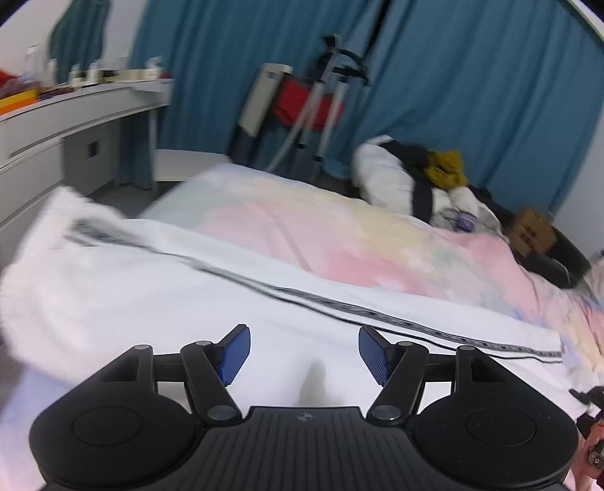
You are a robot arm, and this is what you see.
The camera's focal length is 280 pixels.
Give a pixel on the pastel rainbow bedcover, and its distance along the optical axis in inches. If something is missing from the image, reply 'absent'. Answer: x=302, y=223, 21.9 inches
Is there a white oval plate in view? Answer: Nope.
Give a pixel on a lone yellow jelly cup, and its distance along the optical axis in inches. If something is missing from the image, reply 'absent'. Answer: absent
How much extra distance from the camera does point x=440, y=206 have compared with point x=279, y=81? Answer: Point x=440, y=206 is 8.3 inches farther back.
